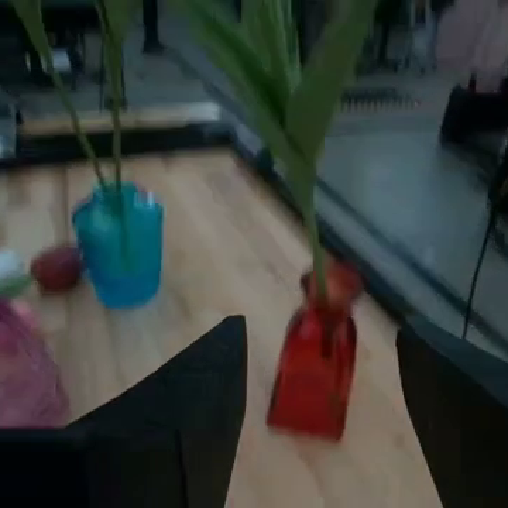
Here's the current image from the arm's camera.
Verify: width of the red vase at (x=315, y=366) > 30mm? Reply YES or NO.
YES.

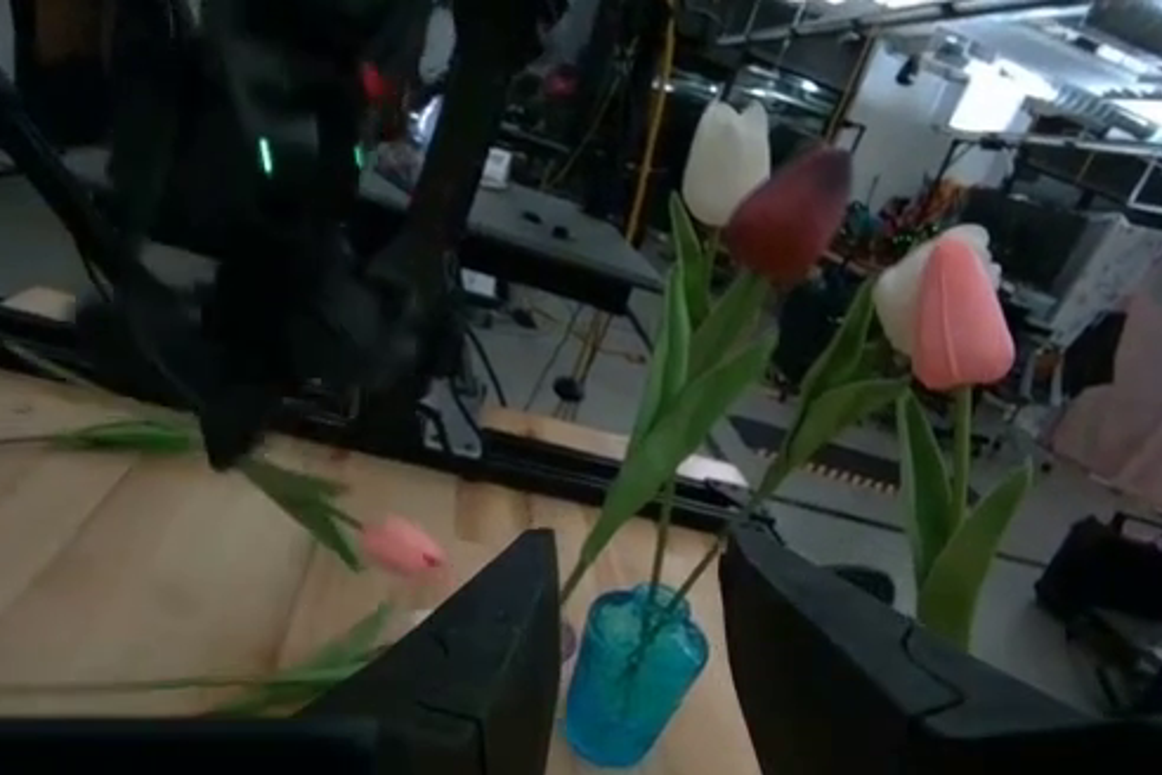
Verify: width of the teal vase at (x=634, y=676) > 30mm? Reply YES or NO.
YES.

